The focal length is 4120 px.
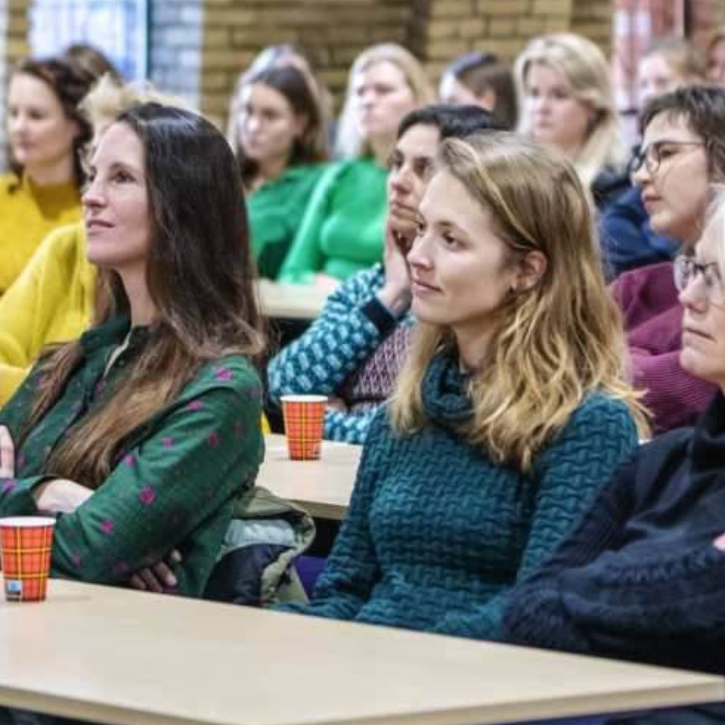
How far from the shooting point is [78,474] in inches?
250

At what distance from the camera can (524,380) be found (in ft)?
19.3

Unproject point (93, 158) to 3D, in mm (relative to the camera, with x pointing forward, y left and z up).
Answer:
(6488, 423, 321)

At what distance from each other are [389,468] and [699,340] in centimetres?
88

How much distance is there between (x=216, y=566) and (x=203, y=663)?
1472 millimetres

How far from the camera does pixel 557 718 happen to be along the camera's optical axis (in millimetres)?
4665

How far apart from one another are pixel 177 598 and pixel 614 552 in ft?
2.10

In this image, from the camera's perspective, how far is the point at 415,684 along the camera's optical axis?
4.67 m

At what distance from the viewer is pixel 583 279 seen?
6.06m

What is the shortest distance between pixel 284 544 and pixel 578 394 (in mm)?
676

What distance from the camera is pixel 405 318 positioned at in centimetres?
836

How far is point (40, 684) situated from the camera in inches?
184

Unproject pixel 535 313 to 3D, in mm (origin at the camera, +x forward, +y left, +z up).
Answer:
(5989, -251, 71)

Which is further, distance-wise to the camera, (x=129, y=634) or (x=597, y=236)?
(x=597, y=236)

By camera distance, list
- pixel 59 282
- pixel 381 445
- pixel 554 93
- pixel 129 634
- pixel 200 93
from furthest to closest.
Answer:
pixel 200 93, pixel 554 93, pixel 59 282, pixel 381 445, pixel 129 634

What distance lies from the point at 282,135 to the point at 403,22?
5.10 meters

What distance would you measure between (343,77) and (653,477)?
39.2 ft

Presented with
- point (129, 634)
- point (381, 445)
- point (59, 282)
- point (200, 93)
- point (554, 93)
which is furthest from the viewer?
point (200, 93)

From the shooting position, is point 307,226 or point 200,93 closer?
point 307,226

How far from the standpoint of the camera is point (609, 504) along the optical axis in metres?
5.51

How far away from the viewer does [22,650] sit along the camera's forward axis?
4.98 metres

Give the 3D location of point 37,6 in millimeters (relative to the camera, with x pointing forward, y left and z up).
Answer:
(17205, 1355, 1485)

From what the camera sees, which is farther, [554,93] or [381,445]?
[554,93]
